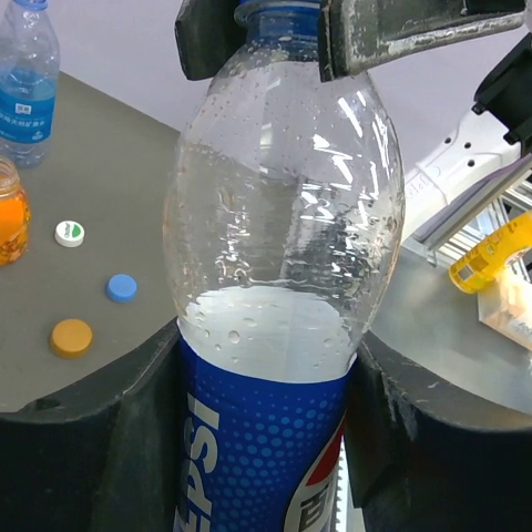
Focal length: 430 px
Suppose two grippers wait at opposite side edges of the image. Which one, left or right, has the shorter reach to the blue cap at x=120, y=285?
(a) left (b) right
a
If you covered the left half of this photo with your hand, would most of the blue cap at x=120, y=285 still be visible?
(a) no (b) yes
a
